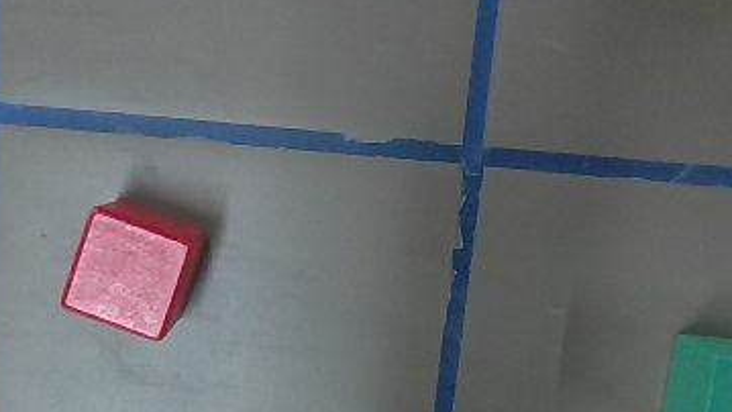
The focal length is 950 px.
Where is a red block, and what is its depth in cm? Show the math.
Position in the image: (137, 255)
Edges: (77, 248), (188, 288)
Size in the image = √((188 - 77)² + (288 - 248)²) = 118 px
Physical size ≈ 5.2 cm
Distance = focal length · physical size / size in the image = 950 · 5.2 / 118 = 41.9 cm
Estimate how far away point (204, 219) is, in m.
0.47
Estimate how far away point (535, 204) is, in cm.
46.7
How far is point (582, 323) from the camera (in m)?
0.48
